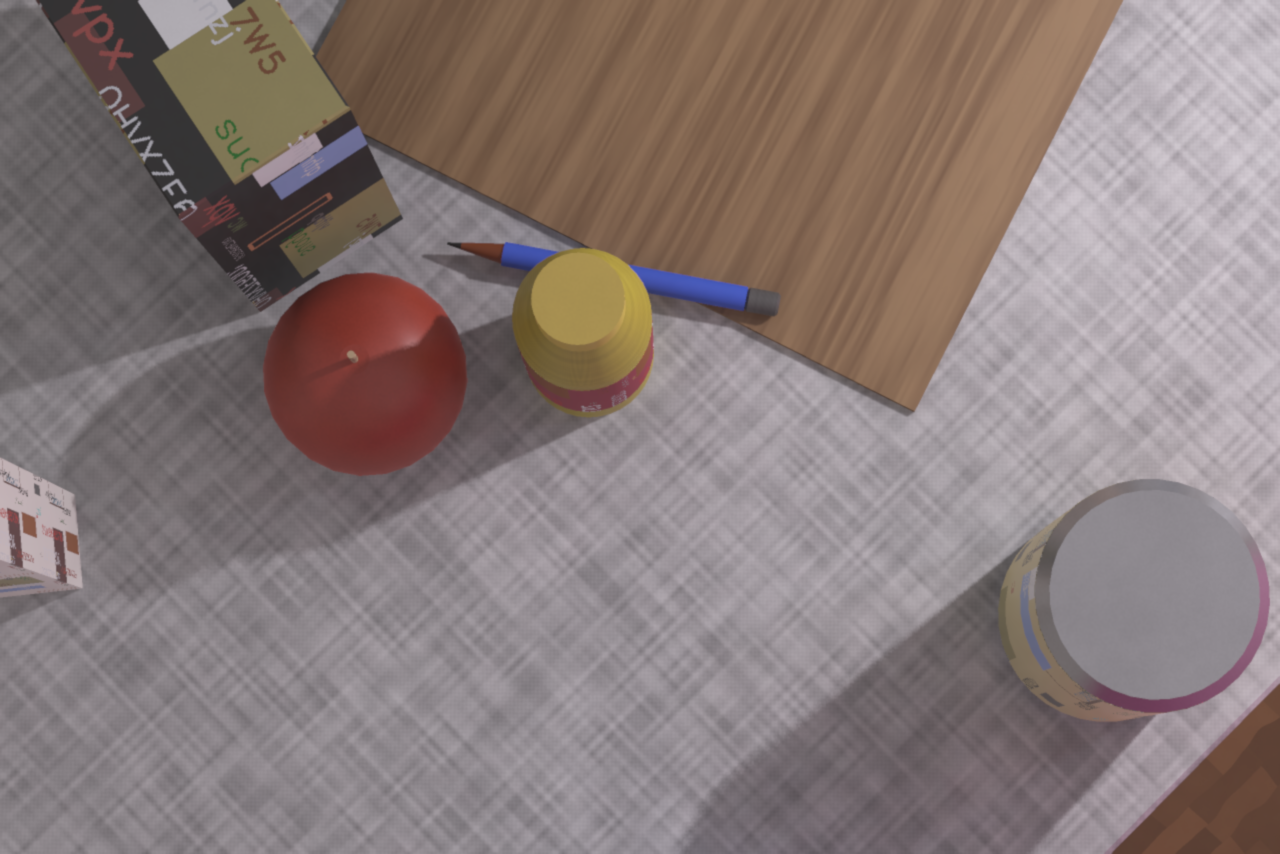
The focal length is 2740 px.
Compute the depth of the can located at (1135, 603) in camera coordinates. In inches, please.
around 33.8 inches

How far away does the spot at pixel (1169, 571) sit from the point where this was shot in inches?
around 33.9 inches

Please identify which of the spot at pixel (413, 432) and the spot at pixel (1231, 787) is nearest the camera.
the spot at pixel (413, 432)

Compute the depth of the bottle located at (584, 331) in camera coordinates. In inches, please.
around 34.4 inches

